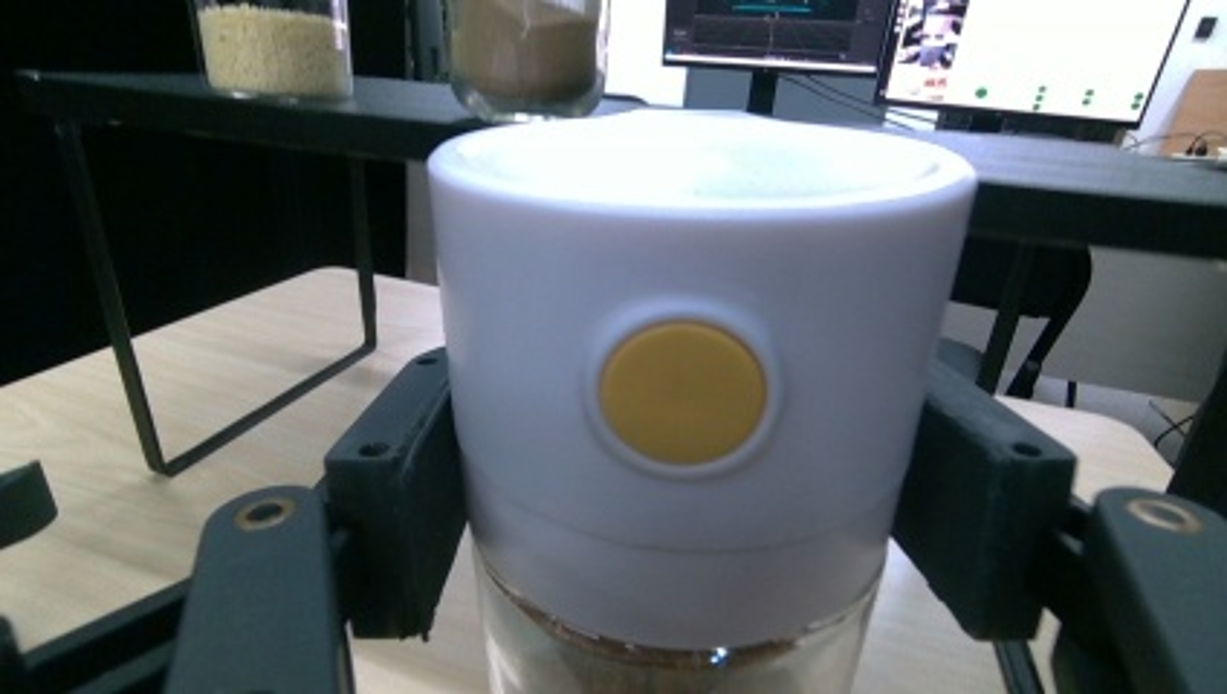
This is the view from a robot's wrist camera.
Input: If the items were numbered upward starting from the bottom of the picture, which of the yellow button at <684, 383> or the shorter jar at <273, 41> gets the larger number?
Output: the shorter jar
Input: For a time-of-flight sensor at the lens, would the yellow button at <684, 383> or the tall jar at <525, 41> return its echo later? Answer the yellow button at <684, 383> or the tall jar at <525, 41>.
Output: the tall jar
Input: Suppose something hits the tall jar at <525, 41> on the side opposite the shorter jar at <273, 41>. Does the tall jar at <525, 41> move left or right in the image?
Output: left
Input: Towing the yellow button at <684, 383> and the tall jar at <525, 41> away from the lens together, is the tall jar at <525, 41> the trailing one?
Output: no
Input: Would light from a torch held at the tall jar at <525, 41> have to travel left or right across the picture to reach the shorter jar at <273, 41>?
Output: left
